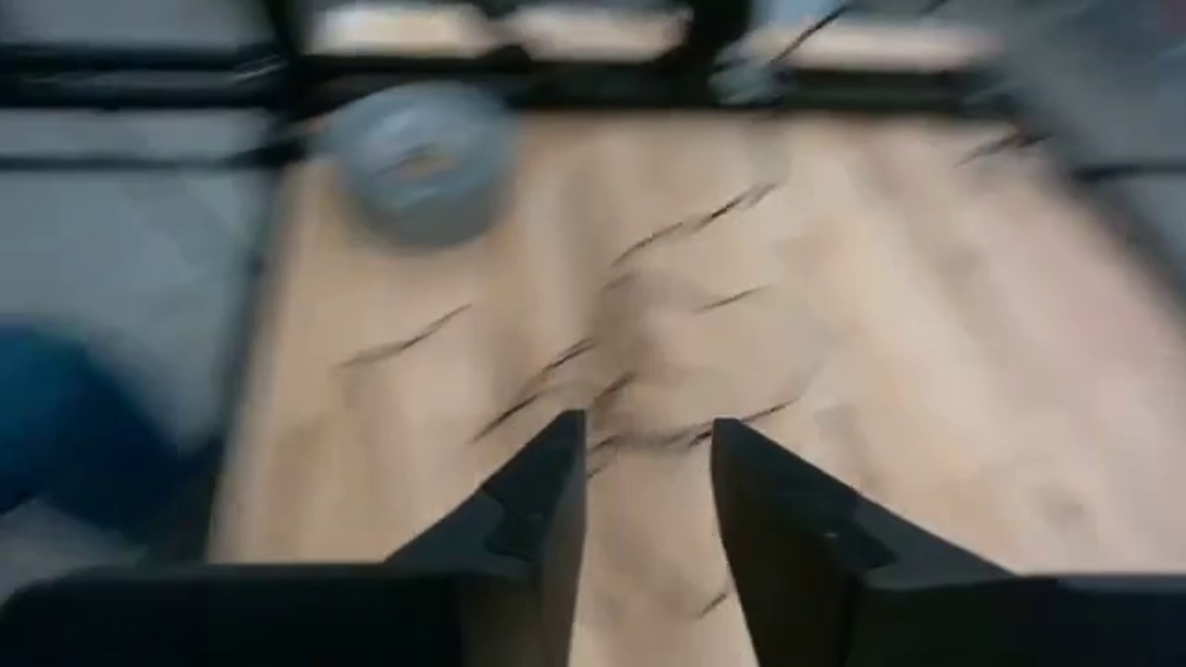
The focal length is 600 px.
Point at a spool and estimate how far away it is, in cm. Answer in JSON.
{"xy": [421, 139], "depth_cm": 48.1}
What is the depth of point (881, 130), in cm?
59.8
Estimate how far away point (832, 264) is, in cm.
48.3
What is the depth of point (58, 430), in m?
0.355
